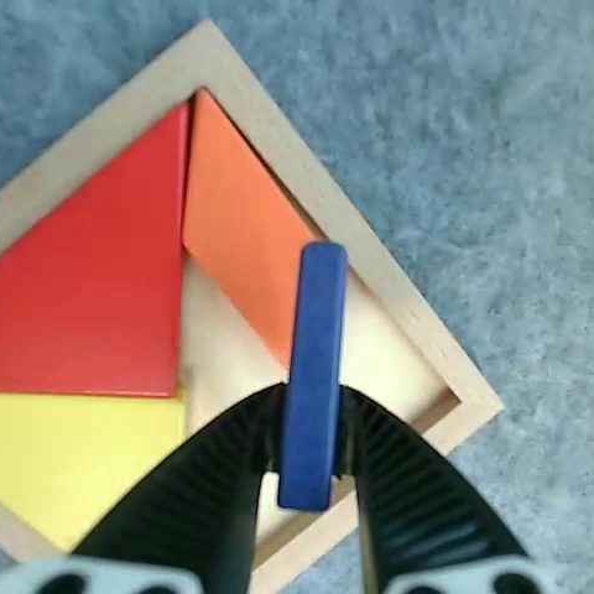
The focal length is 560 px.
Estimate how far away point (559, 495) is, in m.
0.176
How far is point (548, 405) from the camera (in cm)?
16.7
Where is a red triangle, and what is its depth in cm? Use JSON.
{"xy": [83, 298], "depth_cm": 12.7}
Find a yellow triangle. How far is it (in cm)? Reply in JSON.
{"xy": [51, 459], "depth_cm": 13.6}
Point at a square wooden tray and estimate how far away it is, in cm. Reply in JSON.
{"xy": [256, 110], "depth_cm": 12.7}
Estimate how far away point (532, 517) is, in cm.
17.6
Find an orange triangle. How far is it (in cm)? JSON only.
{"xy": [244, 236], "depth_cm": 13.1}
